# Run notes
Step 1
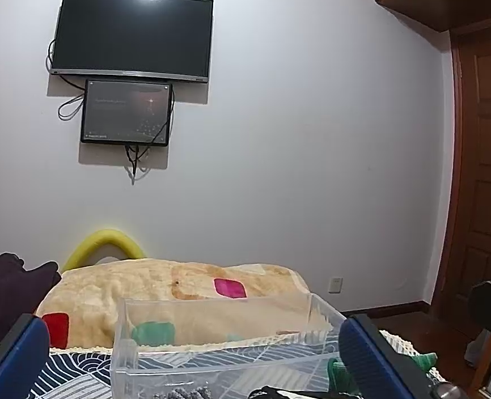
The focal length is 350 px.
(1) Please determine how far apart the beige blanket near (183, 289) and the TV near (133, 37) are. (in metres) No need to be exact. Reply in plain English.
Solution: Roughly 1.2m.
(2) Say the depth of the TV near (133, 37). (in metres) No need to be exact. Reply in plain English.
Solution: It's about 1.4m away.
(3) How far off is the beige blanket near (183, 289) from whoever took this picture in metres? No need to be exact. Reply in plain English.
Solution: Looks like 0.8m.
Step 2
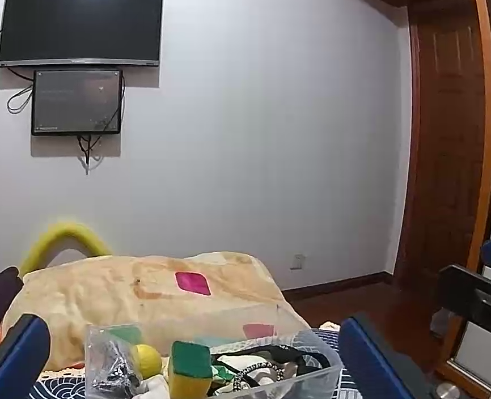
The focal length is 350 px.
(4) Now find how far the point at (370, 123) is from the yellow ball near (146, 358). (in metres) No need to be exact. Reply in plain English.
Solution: Somewhere around 2.1m.
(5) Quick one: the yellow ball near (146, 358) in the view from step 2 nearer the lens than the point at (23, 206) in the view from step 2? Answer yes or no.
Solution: Yes
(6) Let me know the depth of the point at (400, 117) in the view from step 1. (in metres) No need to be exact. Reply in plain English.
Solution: Approximately 2.0m.
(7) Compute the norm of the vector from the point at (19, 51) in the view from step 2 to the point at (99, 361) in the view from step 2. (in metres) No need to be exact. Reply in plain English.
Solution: 1.4m or so.
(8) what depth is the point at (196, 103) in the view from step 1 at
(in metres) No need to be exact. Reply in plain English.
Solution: That's 1.6m.
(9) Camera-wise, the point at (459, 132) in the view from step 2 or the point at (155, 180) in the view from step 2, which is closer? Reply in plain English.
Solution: The point at (155, 180) in the view from step 2, it seems.
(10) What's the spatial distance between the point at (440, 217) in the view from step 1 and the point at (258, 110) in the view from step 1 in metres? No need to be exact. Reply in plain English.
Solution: It's about 1.5m.
